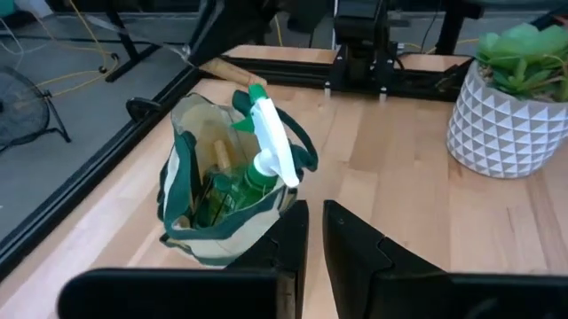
To measure how far the wooden tool handle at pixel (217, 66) is from the gripper, holding the tape's zero end at the wooden tool handle, which way would the tape run as seen from the camera, right or left?
Right
Should an alarm that triggers when the wooden tool handle is left of the gripper in the camera view stay silent?
No
